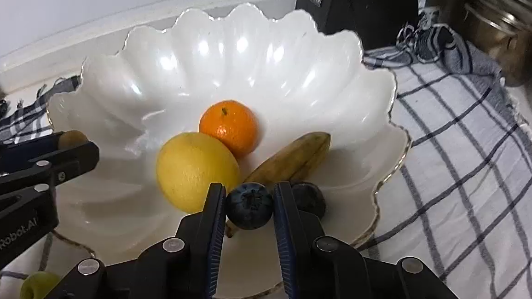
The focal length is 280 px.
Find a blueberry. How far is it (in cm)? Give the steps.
Location: (249, 206)
Opposite edges: (249, 182), (249, 230)
Span in pixels = 230 - 182 = 48 px
Actual span: about 2.0 cm
Distance from the camera = focal length * actual span / span in pixels = 280 * 2.0 / 48 = 11.7 cm
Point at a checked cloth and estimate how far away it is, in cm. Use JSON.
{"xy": [474, 168], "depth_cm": 20.6}
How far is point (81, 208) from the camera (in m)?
0.17
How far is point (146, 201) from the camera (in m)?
0.21
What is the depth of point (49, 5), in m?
0.31
